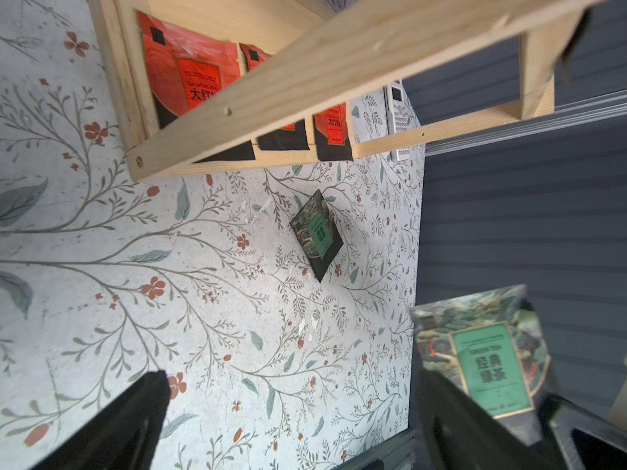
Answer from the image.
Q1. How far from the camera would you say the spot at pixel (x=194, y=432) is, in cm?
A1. 20.6 cm

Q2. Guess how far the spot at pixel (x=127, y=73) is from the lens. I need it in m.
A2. 0.155 m

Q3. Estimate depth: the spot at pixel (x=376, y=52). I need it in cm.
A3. 6.9 cm

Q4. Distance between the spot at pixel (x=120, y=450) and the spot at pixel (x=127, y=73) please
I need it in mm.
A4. 186 mm

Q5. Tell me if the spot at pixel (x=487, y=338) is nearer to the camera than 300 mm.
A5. yes

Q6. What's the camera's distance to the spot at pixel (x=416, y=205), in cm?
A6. 70.6 cm

